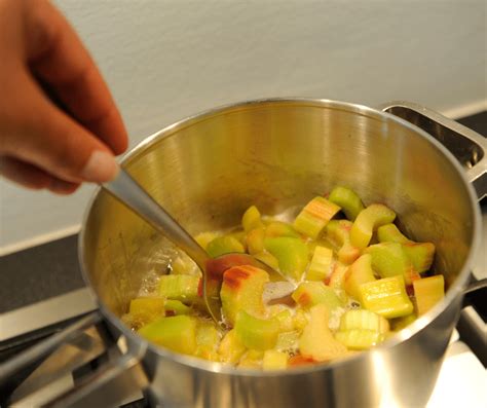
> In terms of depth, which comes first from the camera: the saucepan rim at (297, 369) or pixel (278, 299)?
That would be the saucepan rim at (297, 369).
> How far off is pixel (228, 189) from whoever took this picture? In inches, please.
The camera is 26.1 in from pixel (228, 189).
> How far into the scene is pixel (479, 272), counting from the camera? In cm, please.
59.7 cm from the camera.
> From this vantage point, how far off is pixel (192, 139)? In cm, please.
About 61.1 cm from the camera.
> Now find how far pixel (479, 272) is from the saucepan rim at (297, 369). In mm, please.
approx 194 mm
